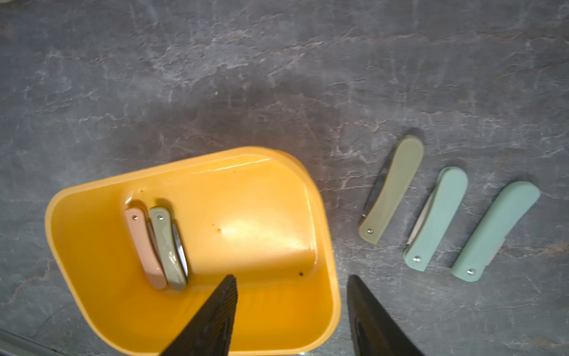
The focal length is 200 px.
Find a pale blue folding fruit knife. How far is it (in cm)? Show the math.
Position in the image: (443, 202)
Edges: (412, 268), (459, 168)
Apparent size = √((459 − 412)² + (268 − 168)²) = 110 px
Physical size ≈ 9.6 cm
Distance = focal length × physical size / apparent size = 200 × 9.6 / 110 = 17.5 cm
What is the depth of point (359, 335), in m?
0.081
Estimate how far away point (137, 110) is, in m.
0.209
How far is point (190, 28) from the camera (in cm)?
18.3
